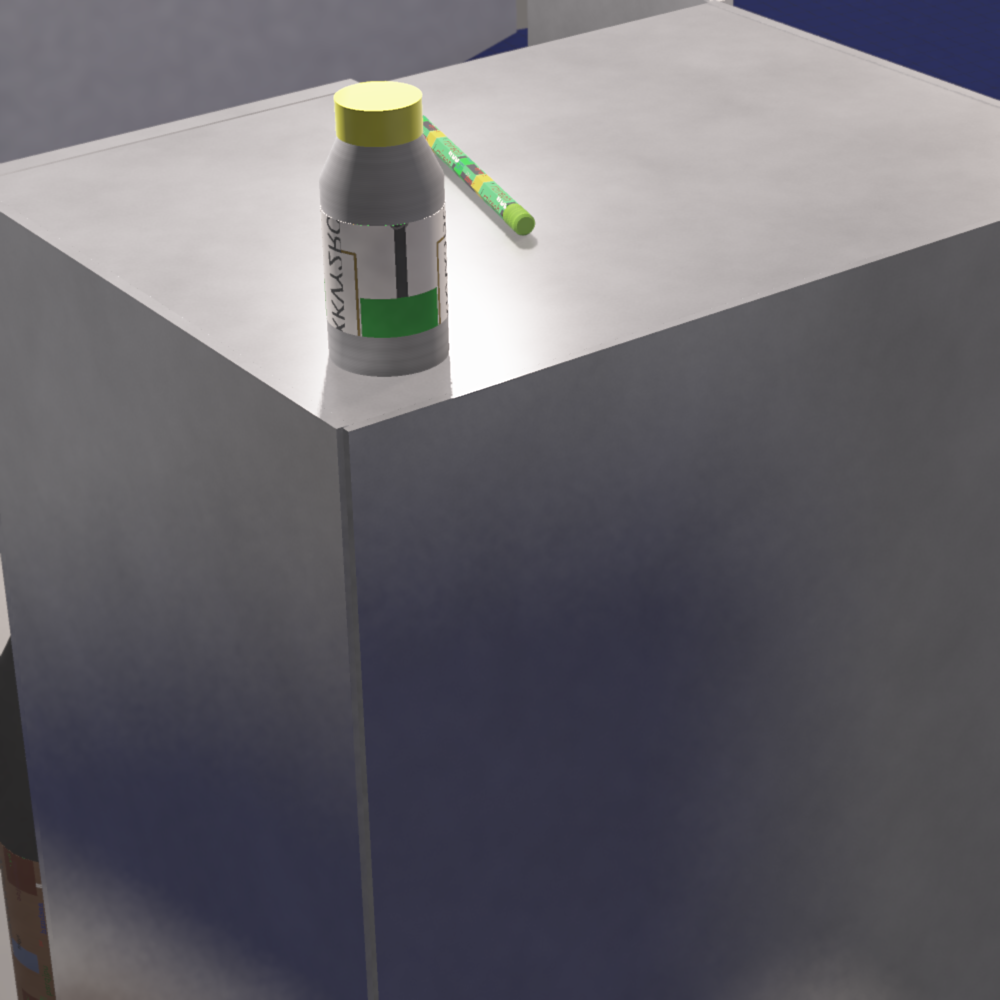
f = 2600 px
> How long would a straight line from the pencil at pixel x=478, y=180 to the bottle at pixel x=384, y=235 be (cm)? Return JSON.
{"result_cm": 17.9}
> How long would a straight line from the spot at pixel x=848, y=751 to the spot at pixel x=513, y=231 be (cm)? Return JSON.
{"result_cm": 26.5}
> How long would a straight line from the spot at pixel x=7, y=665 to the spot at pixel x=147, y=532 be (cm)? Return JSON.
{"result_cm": 35.8}
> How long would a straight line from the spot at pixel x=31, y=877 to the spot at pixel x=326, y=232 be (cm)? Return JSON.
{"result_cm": 60.9}
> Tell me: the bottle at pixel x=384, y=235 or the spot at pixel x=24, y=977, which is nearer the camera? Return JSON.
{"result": "bottle at pixel x=384, y=235"}
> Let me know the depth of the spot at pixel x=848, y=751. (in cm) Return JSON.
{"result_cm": 110.2}
